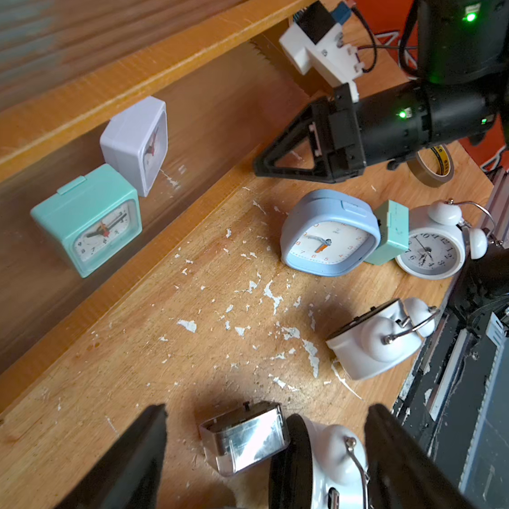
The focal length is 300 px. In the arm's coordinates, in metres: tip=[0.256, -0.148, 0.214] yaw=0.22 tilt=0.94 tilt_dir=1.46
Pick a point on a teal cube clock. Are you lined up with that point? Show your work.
Teal cube clock: at (90, 219)
Spot straight below the gripper: (169, 396)
Error right in the picture ~ -0.075 m
Error up in the picture ~ 0.105 m
Picture right, in the arm's axes = (cos(yaw), sin(yaw)) = (cos(0.22), sin(0.22)) = (0.976, 0.218)
Picture up, in the arm's axes = (-sin(yaw), cos(yaw)) = (-0.218, 0.976)
Move = error right * picture right + error up * picture up = -0.075 * (0.976, 0.218) + 0.105 * (-0.218, 0.976) = (-0.096, 0.086) m
Target = tip + move = (0.256, -0.148) + (-0.096, 0.086) = (0.160, -0.062) m
Length of the move = sqrt((-0.096)**2 + 0.086**2) = 0.129 m
Lined up (within 0.02 m)? 0.129 >= 0.02, so no
